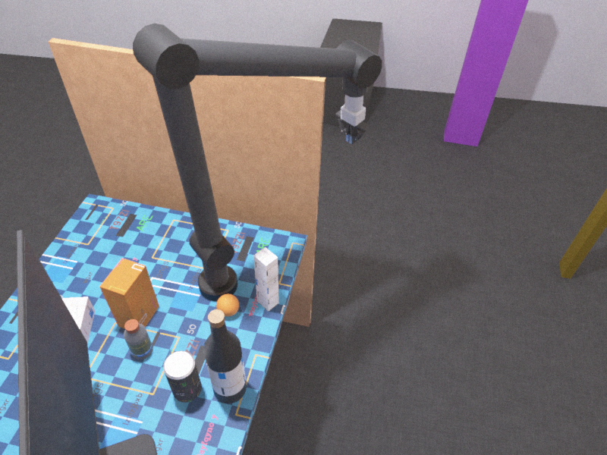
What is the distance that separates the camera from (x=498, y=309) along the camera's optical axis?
81.52 inches

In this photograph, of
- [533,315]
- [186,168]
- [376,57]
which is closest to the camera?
[186,168]

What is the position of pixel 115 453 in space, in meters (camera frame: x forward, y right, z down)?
(1.042, -0.390, 0.469)

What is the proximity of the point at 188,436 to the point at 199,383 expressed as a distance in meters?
0.11

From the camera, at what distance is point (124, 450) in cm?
104.6

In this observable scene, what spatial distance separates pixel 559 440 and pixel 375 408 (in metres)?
0.63

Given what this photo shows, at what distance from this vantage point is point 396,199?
8.200ft

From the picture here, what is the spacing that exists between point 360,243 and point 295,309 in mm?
533

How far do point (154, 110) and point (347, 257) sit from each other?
3.778 feet

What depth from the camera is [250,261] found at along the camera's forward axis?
55.37 inches

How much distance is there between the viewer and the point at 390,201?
2491 millimetres

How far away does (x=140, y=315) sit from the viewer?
1.22 m

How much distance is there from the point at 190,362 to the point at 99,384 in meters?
0.26

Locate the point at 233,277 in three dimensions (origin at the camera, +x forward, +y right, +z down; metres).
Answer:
(1.324, -0.185, 0.131)

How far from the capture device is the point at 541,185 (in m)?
2.60

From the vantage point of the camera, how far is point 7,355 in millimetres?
1196

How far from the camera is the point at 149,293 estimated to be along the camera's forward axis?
1.23 metres

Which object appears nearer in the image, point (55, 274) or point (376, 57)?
point (376, 57)

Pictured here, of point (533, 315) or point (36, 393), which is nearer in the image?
point (36, 393)

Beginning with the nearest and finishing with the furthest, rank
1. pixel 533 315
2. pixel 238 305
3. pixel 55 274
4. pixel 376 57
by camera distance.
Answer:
pixel 376 57 → pixel 238 305 → pixel 55 274 → pixel 533 315

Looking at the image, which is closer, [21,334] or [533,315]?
[21,334]

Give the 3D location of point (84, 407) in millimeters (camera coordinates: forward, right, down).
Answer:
(896, -391, 322)

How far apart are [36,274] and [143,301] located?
0.41 meters
